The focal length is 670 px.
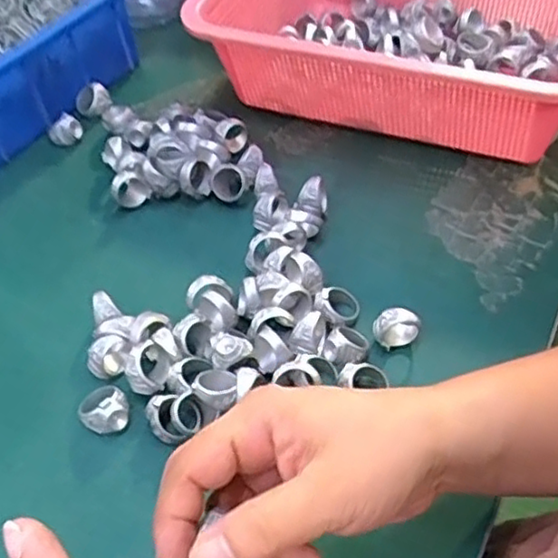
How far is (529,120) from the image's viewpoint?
0.434 metres

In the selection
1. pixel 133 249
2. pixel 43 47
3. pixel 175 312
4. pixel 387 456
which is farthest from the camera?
pixel 43 47

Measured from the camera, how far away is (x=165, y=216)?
0.484m

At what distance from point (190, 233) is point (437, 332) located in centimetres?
18.3

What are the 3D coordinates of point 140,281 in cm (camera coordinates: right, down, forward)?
(-9.0, 0.3, 44.7)

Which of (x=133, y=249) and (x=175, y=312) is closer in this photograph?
(x=175, y=312)

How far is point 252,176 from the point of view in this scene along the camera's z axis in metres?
0.483

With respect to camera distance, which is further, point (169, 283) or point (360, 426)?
point (169, 283)

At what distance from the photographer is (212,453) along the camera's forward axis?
9.69 inches

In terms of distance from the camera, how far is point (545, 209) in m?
0.455

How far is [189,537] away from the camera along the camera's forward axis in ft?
0.797

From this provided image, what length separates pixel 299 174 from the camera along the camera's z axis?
50.2cm

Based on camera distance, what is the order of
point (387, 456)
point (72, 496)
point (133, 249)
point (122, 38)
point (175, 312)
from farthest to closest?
point (122, 38) → point (133, 249) → point (175, 312) → point (72, 496) → point (387, 456)

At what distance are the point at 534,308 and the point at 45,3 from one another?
0.443 metres

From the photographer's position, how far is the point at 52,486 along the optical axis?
1.163 feet

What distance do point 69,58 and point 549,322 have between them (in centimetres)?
40.8

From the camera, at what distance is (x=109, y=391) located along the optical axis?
1.237 feet

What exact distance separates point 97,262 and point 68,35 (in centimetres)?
19.1

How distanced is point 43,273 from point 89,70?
19.1cm

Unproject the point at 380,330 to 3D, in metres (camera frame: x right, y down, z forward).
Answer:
(0.058, 0.030, 0.382)

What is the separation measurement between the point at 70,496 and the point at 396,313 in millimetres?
202

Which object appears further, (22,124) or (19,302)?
(22,124)

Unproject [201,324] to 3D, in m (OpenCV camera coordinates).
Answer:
(-0.045, 0.027, 0.394)
